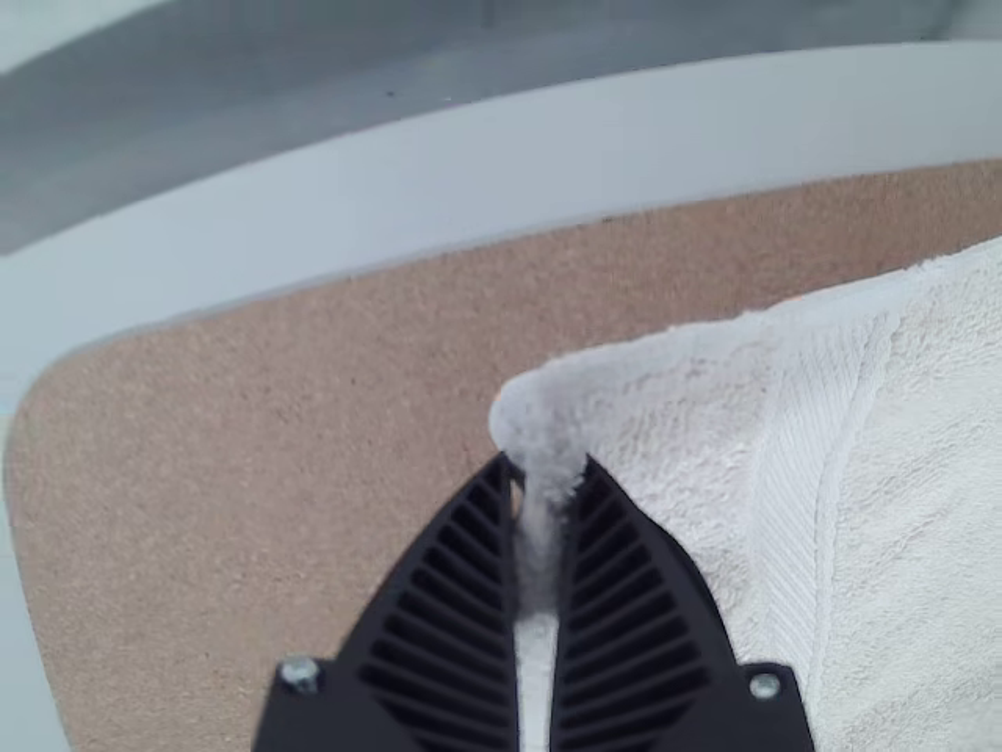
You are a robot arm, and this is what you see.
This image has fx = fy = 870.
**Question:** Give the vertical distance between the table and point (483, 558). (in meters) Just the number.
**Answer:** 0.149

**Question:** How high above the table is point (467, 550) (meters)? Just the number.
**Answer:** 0.149

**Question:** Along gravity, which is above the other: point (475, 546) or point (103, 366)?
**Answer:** point (475, 546)

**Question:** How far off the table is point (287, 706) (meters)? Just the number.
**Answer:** 0.175

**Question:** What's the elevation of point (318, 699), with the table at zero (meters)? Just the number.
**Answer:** 0.174

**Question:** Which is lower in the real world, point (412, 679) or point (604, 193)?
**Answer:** point (604, 193)

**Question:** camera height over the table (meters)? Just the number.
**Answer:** 0.249

